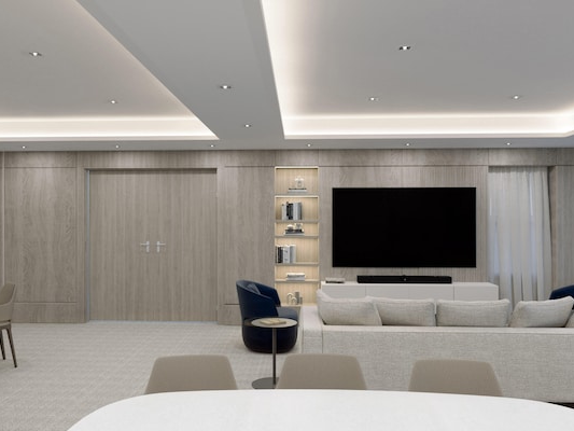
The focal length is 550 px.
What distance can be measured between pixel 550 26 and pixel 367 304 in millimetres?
2428

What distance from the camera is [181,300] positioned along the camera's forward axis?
835 cm

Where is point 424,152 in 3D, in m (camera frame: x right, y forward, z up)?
(2.01, 8.05, 0.92)

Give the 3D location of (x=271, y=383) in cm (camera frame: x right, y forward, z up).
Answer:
(-14, 502, -154)

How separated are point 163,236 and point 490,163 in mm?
4977

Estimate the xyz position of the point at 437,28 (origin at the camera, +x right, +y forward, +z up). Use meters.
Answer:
(1.08, 3.95, 1.34)

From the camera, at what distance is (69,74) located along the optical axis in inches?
199

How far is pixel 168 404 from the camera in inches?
90.3

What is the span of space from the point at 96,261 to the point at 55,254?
1.99 ft

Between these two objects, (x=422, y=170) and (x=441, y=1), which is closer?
(x=441, y=1)

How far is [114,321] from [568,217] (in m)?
6.88

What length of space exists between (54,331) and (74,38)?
191 inches

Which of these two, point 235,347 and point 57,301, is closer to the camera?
point 235,347

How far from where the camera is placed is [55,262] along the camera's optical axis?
27.0 ft

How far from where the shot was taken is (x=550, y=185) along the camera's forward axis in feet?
26.8

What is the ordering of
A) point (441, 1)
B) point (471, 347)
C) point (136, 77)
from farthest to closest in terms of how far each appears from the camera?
1. point (136, 77)
2. point (471, 347)
3. point (441, 1)

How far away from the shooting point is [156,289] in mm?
8356

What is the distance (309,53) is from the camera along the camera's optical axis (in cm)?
455

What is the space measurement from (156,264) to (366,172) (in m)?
3.47

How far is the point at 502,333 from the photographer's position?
428 centimetres

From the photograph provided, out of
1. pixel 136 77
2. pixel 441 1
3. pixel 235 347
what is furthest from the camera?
pixel 235 347

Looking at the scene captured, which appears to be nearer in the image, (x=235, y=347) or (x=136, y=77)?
(x=136, y=77)

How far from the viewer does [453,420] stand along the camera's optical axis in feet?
7.01
